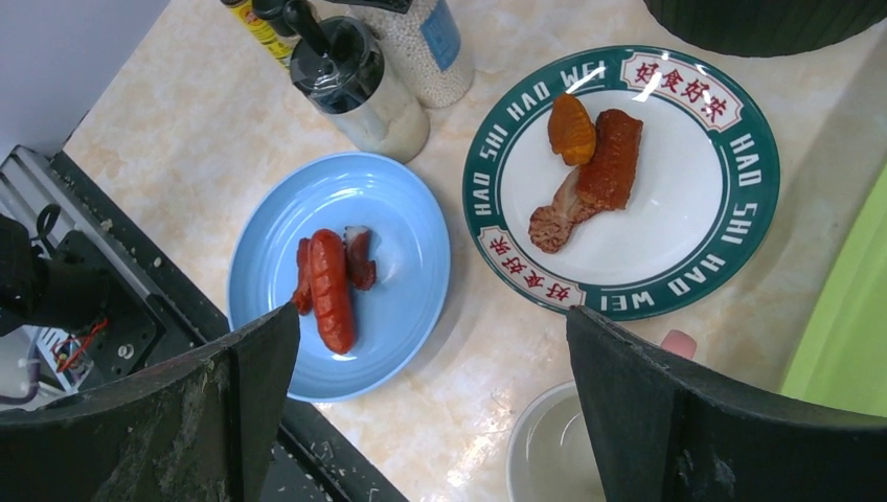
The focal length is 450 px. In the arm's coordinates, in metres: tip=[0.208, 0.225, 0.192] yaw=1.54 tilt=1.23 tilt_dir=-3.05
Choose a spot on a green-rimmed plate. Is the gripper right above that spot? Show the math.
Green-rimmed plate: pixel (651, 255)
Where the gripper would land: (521, 367)
Gap right in the picture ≈ 0.091 m
Gap up in the picture ≈ 0.067 m
Picture right, in the arm's axes = (cos(yaw), sin(yaw)) = (cos(1.54), sin(1.54)) = (0.031, 1.000)
Picture up, in the arm's axes = (-sin(yaw), cos(yaw)) = (-1.000, 0.031)
Move = gap right × picture right + gap up × picture up = 0.091 × (0.031, 1.000) + 0.067 × (-1.000, 0.031) = (-0.064, 0.093) m
Goal = tip + move = (0.208, 0.225) + (-0.064, 0.093) = (0.144, 0.318) m
Length of the move = √((-0.064)² + 0.093²) = 0.113 m
Lined up (within 0.02 m)? 0.113 ≥ 0.02, so no
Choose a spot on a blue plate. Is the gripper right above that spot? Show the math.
Blue plate: pixel (353, 188)
Where the gripper would land: (521, 367)
Gap right in the picture ≈ -0.132 m
Gap up in the picture ≈ 0.150 m
Picture right, in the arm's axes = (cos(yaw), sin(yaw)) = (cos(1.54), sin(1.54)) = (0.031, 1.000)
Picture up, in the arm's axes = (-sin(yaw), cos(yaw)) = (-1.000, 0.031)
Move = gap right × picture right + gap up × picture up = -0.132 × (0.031, 1.000) + 0.150 × (-1.000, 0.031) = (-0.154, -0.127) m
Goal = tip + move = (0.208, 0.225) + (-0.154, -0.127) = (0.054, 0.098) m
Length of the move = √((-0.154)² + (-0.127)²) = 0.200 m
Lined up (within 0.02 m)? 0.200 ≥ 0.02, so no
